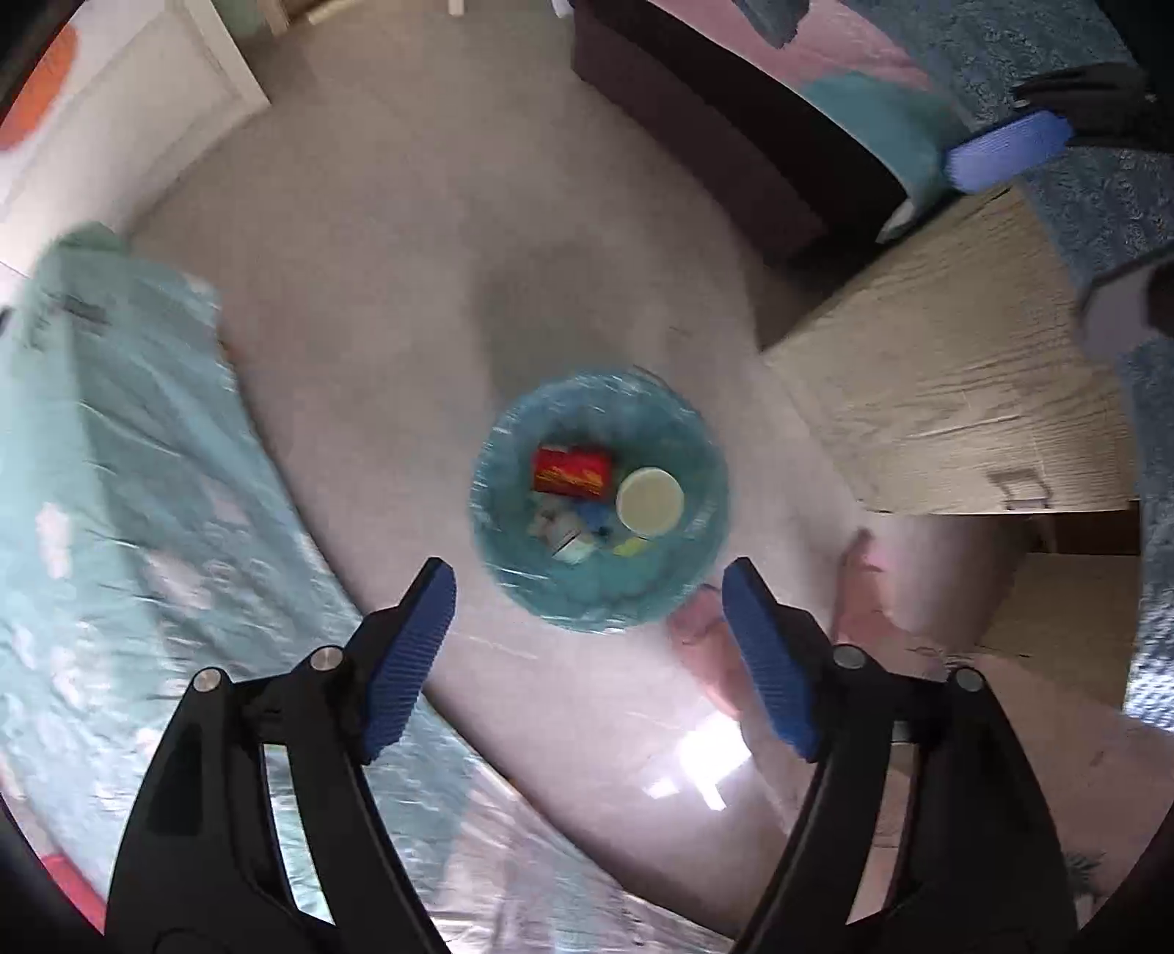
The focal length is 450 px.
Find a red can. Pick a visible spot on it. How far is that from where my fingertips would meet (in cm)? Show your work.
Where the fingertips would meet: pixel (590, 577), depth: about 13.1 cm
Red can: pixel (571, 470), depth: about 53.4 cm
Forward = object depth - fingertip depth = 53.4 - 13.1 = 40.3 cm
Right of the fingertips: about -2.4 cm
Down from the fingertips: about -2.2 cm
Straight-line distance = sqrt(forward^2 + right^2 + down^2) = sqrt(40.3^2 + (-2.4)^2 + (-2.2)^2) = 40.4 cm
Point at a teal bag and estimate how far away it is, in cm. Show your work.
Position in the image: (665, 588)
Opposite edges: (475, 534), (726, 468)
Apparent span = sqrt((726 - 475)^2 + (534 - 468)^2) = 260 px
Real span: about 23.4 cm
Depth = focal length * real span / apparent span = 450 * 23.4 / 260 = 40.5 cm
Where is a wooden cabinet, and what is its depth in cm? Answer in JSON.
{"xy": [954, 382], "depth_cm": 35.3}
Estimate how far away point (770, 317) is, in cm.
70.7
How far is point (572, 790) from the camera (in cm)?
60.4
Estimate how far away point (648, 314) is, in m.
0.69
